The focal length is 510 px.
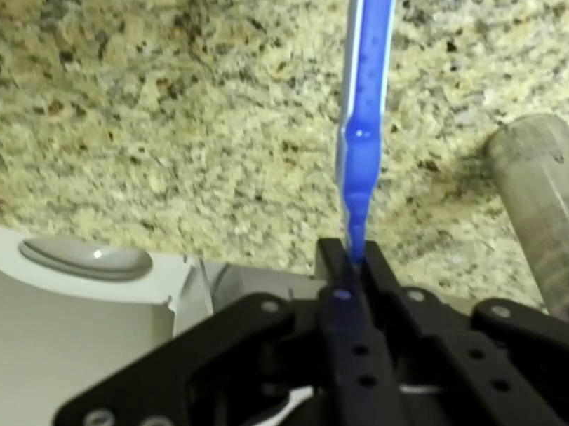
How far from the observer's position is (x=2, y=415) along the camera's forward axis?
1.462 m

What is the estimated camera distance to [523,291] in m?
0.441

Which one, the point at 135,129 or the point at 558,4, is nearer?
the point at 558,4

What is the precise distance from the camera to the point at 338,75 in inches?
11.75

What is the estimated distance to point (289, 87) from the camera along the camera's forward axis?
304 mm

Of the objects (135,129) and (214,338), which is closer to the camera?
(214,338)

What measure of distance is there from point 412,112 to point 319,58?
0.068 m

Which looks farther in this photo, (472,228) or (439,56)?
(472,228)

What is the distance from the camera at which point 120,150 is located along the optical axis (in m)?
0.334

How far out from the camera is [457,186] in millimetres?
357

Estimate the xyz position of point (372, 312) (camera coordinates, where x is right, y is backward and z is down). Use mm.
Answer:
(23, -137, 26)

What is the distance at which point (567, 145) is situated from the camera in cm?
30.2

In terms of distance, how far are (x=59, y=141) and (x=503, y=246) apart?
33.0 centimetres

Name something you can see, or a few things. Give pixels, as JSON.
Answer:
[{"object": "blue toothbrush", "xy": [366, 85]}]

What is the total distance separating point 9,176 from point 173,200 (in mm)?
114

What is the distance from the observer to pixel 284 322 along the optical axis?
0.384 ft

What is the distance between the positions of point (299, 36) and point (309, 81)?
0.029 meters

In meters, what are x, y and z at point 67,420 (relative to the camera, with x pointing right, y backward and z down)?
(-0.035, -0.082, 0.034)
